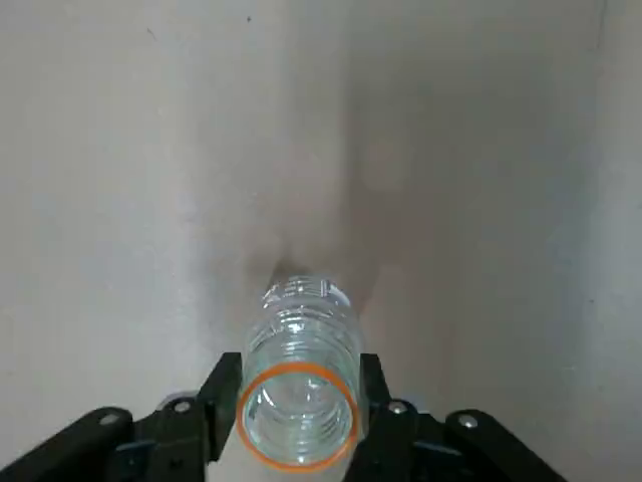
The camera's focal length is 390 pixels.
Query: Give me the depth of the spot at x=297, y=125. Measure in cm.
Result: 20.6
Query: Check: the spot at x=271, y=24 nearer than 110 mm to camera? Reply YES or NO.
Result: NO
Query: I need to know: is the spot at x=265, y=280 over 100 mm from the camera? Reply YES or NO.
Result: YES
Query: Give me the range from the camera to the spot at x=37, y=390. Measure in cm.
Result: 23.3
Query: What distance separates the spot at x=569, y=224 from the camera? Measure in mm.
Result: 217
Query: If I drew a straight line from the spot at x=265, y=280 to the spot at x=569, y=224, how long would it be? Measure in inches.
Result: 6.8
